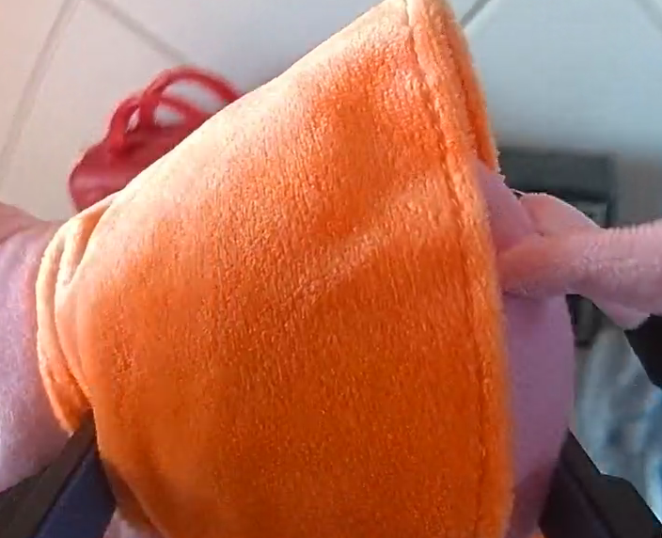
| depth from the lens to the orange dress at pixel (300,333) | 9.5 cm. |
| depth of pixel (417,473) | 8.7 cm. |
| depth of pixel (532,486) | 9.5 cm. |
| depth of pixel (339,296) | 9.3 cm. |
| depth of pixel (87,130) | 79.3 cm. |
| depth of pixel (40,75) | 75.9 cm. |
